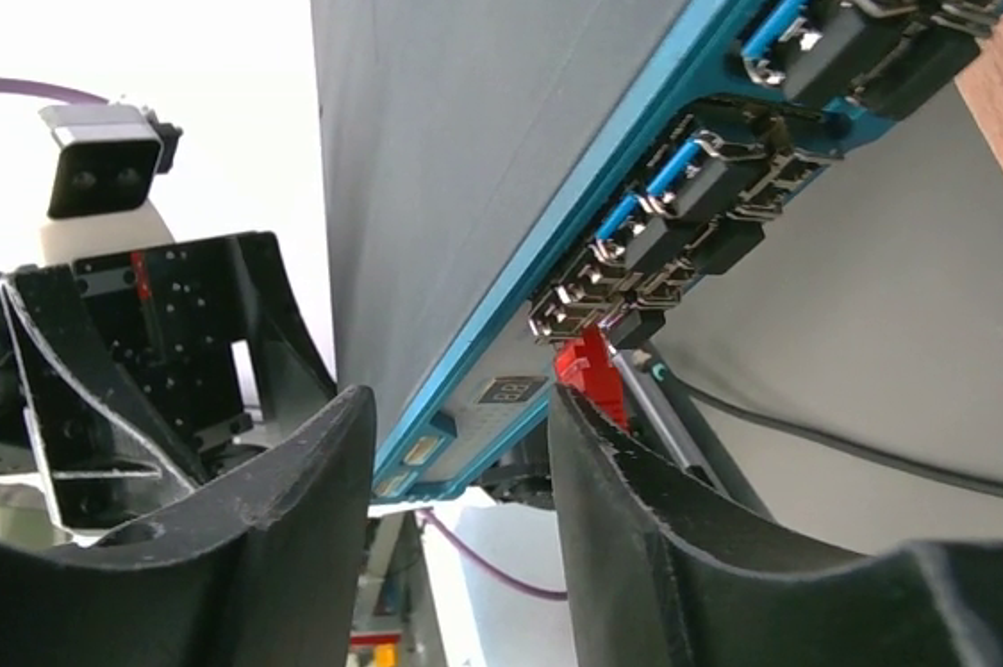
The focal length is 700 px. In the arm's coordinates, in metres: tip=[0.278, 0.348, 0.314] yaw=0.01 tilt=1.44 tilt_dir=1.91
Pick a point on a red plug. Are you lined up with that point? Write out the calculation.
Red plug: pixel (584, 362)
Going straight down, the gripper lands at: (462, 396)
Offset right in the image ≈ 0.013 m
Offset up in the image ≈ 0.007 m
Image right, in the arm's axes = (cos(yaw), sin(yaw)) = (cos(0.01), sin(0.01)) = (1.000, 0.010)
Image up, in the arm's axes = (-sin(yaw), cos(yaw)) = (-0.010, 1.000)
Move = offset right × image right + offset up × image up = 0.013 × (1.000, 0.010) + 0.007 × (-0.010, 1.000) = (0.013, 0.007) m
Target = tip + move = (0.278, 0.348) + (0.013, 0.007) = (0.291, 0.355) m
Length of the move = √(0.013² + 0.007²) = 0.015 m
Lined up (within 0.02 m)? 0.015 < 0.02, so yes
